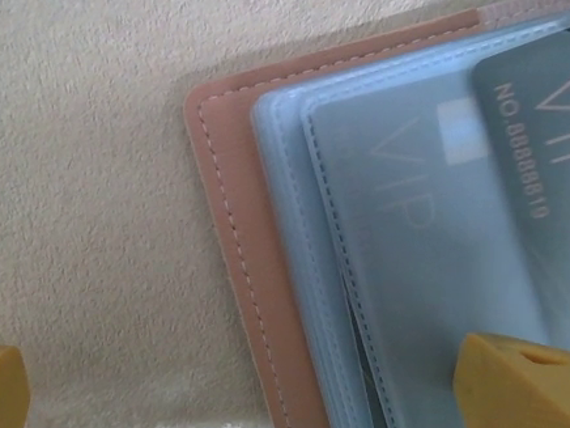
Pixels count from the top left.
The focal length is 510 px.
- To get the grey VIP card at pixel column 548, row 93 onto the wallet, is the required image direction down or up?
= down
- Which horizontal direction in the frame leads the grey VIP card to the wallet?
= left
